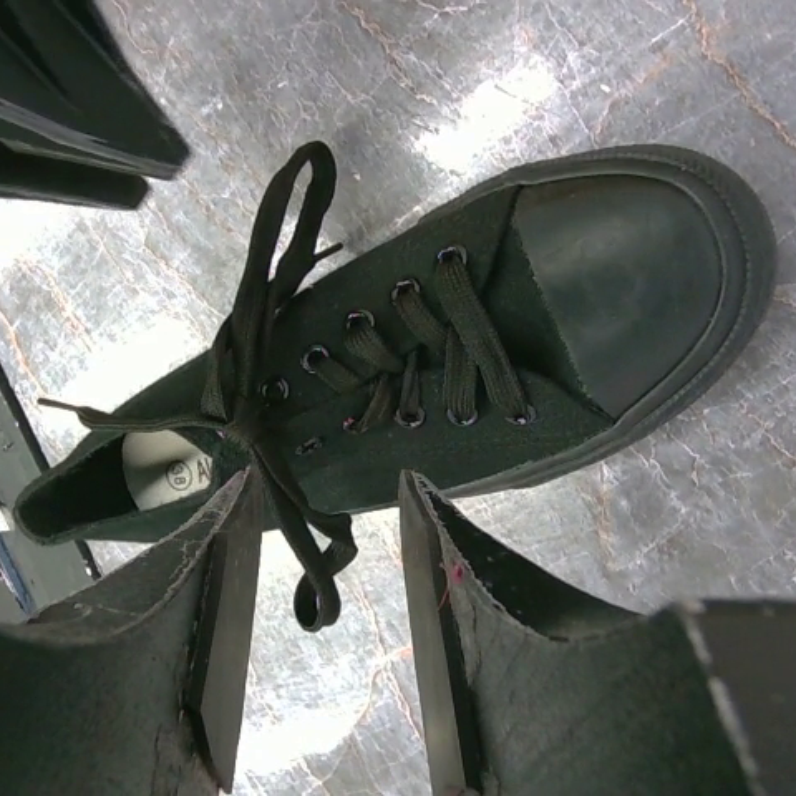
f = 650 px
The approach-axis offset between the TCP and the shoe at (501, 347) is 40 millimetres.
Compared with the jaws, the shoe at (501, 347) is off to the right.
